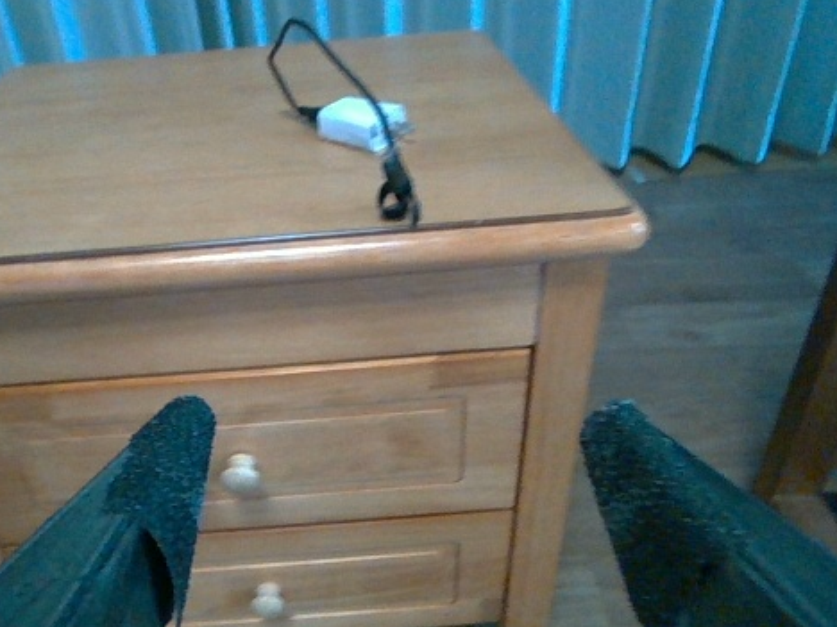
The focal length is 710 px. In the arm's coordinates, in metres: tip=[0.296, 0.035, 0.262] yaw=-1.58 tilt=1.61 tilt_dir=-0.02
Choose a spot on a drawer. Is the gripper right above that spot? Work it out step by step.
Drawer: at (342, 429)
Spot straight below the gripper: below the image
Gap right in the image ≈ -0.019 m
Gap up in the image ≈ 0.270 m
Image right, in the arm's axes = (cos(yaw), sin(yaw)) = (cos(-1.58), sin(-1.58)) = (-0.009, -1.000)
Image up, in the arm's axes = (-sin(yaw), cos(yaw)) = (1.000, -0.009)
Move = gap right × image right + gap up × image up = -0.019 × (-0.009, -1.000) + 0.270 × (1.000, -0.009) = (0.270, 0.017) m
Target = tip + move = (0.296, 0.035) + (0.270, 0.017) = (0.566, 0.052) m
Distance to move = √(0.270² + 0.017²) = 0.271 m
Lined up (within 0.02 m)? 0.271 ≥ 0.02, so no
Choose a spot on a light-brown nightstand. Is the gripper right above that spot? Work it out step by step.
Light-brown nightstand: at (201, 161)
Spot straight below the gripper: below the image
Gap right in the image ≈ -0.097 m
Gap up in the image ≈ 0.361 m
Image right, in the arm's axes = (cos(yaw), sin(yaw)) = (cos(-1.58), sin(-1.58)) = (-0.009, -1.000)
Image up, in the arm's axes = (-sin(yaw), cos(yaw)) = (1.000, -0.009)
Move = gap right × image right + gap up × image up = -0.097 × (-0.009, -1.000) + 0.361 × (1.000, -0.009) = (0.362, 0.094) m
Target = tip + move = (0.296, 0.035) + (0.362, 0.094) = (0.658, 0.129) m
Distance to move = √(0.362² + 0.094²) = 0.374 m
Lined up (within 0.02 m)? 0.374 ≥ 0.02, so no
